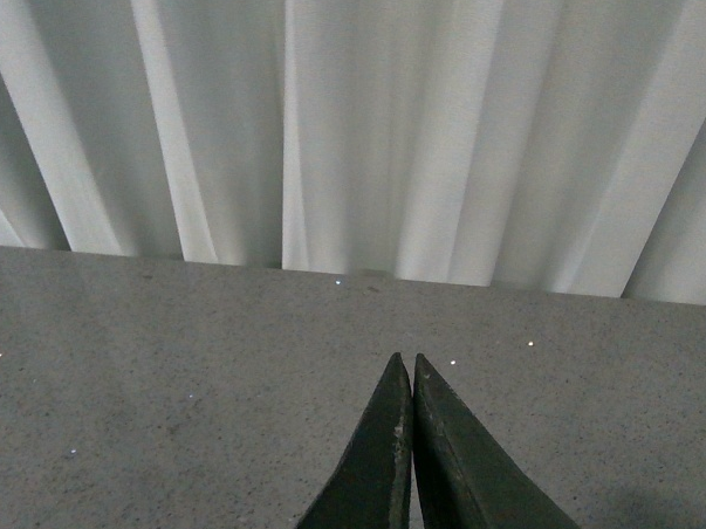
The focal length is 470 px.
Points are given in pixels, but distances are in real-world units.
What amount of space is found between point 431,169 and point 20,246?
1.890 ft

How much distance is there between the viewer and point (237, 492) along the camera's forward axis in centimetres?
35.8

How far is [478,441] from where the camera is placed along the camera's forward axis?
71 millimetres

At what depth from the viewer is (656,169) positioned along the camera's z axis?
0.470m

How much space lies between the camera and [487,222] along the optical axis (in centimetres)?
54.3

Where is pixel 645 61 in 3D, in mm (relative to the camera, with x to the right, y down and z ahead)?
(269, -187, 426)

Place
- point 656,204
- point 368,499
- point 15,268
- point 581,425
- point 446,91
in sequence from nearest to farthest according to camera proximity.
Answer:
point 368,499
point 581,425
point 446,91
point 656,204
point 15,268

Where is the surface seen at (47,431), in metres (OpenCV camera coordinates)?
(-0.264, 0.144, 0.400)

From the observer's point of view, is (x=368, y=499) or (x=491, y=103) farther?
(x=491, y=103)

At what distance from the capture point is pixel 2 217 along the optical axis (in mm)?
614

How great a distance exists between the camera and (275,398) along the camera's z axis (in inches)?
17.24

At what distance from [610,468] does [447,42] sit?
1.317 feet

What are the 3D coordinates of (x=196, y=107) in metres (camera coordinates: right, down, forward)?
(-0.162, -0.162, 0.484)

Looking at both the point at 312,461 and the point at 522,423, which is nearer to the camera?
the point at 312,461

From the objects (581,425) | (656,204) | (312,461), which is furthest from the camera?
(656,204)

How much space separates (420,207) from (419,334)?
0.144 metres

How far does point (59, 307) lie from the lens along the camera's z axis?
1.792ft

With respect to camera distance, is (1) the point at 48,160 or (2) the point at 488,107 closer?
(2) the point at 488,107

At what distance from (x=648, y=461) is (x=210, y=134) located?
0.524 meters

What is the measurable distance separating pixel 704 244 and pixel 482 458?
60.2 centimetres

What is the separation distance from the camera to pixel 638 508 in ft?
1.160

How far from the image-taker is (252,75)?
1.651 ft

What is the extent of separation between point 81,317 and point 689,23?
0.664 meters
